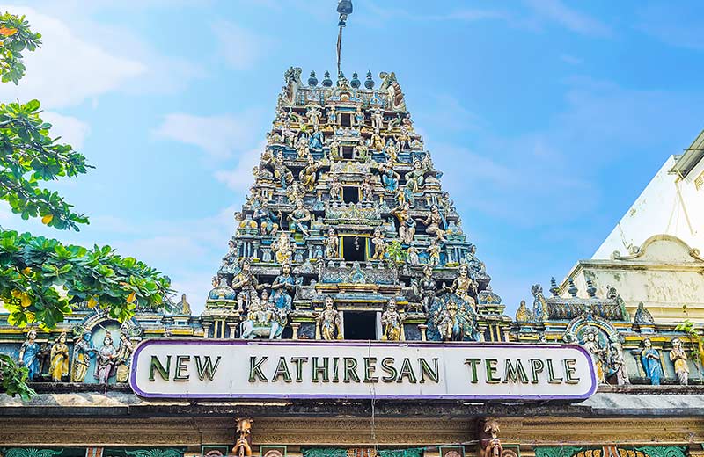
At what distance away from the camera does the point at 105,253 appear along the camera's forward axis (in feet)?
34.4

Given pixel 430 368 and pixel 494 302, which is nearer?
pixel 430 368

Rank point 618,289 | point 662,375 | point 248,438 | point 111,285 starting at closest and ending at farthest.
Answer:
point 111,285
point 248,438
point 662,375
point 618,289

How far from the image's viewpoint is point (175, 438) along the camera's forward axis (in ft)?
45.4

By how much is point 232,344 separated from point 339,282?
17.4 feet

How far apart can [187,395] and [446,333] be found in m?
7.37

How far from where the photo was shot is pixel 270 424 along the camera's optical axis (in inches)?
547

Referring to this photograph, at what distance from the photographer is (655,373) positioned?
55.1 feet

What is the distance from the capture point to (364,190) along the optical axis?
72.7 feet

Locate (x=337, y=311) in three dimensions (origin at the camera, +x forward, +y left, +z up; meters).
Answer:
(17.50, 0.41, -2.35)

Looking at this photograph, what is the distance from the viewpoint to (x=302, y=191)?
886 inches

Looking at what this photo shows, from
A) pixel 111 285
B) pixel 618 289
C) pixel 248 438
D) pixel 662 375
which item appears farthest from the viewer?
pixel 618 289

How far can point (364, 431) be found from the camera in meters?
14.1

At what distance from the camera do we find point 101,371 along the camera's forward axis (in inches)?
600

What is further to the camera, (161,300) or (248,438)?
(248,438)

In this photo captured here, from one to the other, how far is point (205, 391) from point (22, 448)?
4.51 m

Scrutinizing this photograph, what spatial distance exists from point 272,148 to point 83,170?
12.6 m

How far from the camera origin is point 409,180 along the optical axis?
23.2m

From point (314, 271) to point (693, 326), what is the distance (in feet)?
36.6

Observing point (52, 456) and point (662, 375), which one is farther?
point (662, 375)

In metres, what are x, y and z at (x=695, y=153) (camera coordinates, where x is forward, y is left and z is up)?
(26.31, -14.63, 3.20)

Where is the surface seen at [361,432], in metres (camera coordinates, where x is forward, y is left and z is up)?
(14.12, -0.21, -4.67)

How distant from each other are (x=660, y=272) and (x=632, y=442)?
12134 millimetres
